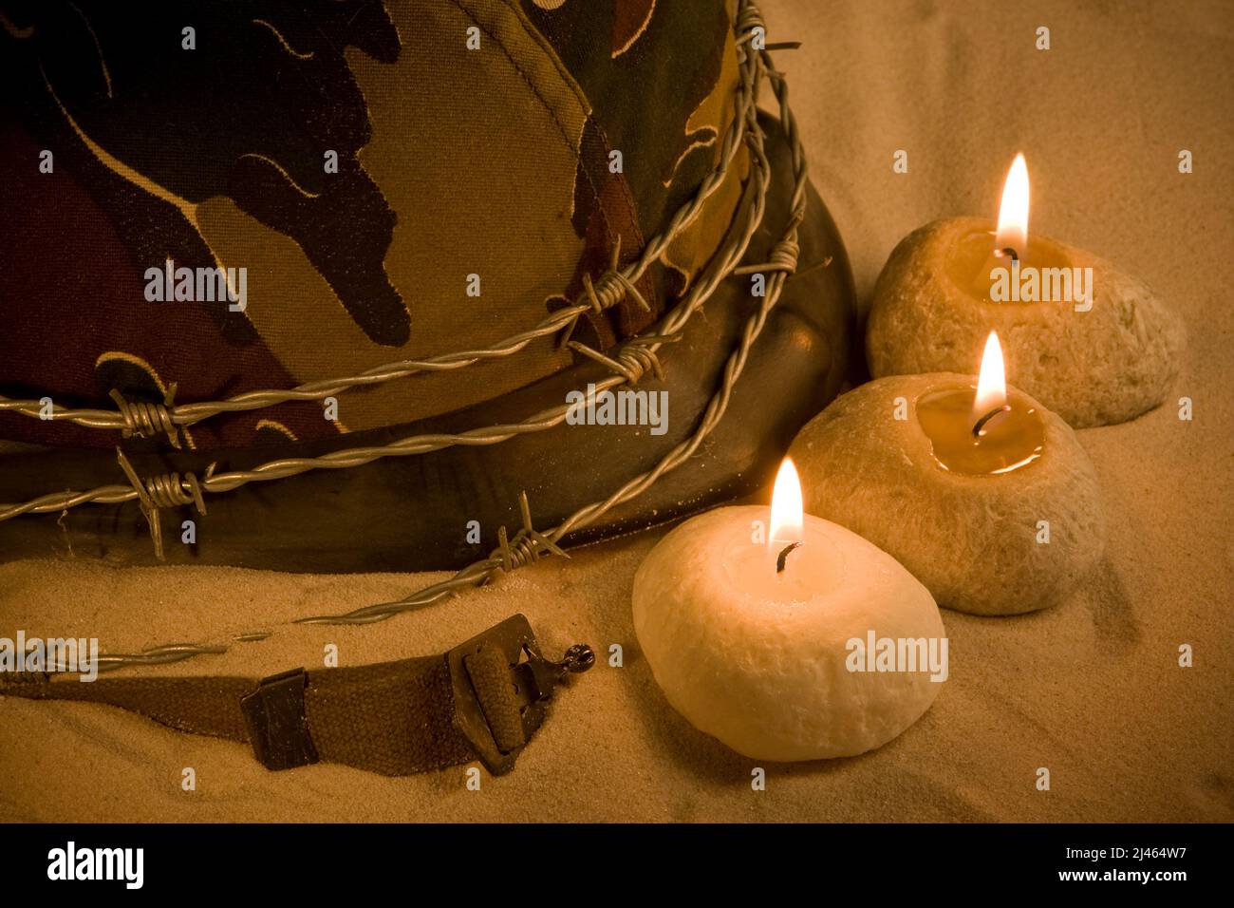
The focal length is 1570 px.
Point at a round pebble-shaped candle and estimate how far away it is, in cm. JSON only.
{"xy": [958, 491], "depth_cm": 44.1}
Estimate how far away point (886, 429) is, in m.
0.460
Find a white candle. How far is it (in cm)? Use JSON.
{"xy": [786, 636], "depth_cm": 40.7}
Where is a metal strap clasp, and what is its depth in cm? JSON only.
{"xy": [522, 680], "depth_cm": 42.8}
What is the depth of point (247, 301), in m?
0.418
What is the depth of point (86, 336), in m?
0.418
